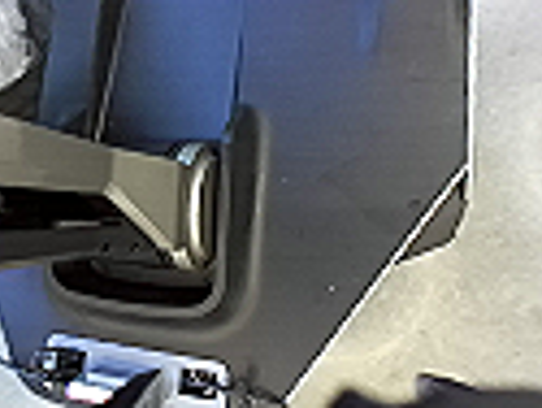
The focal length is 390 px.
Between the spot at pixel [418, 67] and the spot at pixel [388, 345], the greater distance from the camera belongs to the spot at pixel [388, 345].
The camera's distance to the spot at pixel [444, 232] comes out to 394 mm.
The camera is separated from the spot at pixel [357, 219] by 377 mm.
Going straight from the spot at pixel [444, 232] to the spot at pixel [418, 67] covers 160 mm.
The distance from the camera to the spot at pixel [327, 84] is 398 mm.
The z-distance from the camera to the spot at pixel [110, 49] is 483 mm.
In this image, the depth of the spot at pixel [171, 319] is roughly 399 mm.
